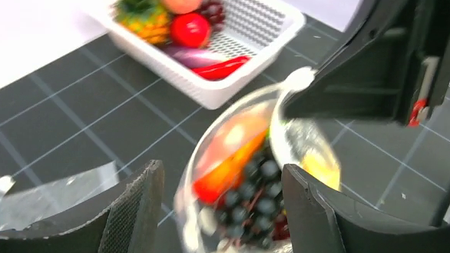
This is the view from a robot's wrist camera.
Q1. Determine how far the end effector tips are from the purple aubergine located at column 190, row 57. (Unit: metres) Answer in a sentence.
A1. Measured at the fingertips, my distance to the purple aubergine located at column 190, row 57 is 0.445 m.

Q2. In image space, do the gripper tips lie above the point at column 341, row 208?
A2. Yes.

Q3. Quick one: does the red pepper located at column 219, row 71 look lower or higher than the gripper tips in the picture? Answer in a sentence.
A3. In the picture, the red pepper located at column 219, row 71 appears higher than the gripper tips.

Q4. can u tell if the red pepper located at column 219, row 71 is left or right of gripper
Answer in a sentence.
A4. The side of the gripper that the red pepper located at column 219, row 71 is on is the left.

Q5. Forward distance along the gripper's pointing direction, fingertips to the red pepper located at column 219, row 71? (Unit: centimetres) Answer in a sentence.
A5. The approach depth from the fingertips to the red pepper located at column 219, row 71 is about 36.3 cm.

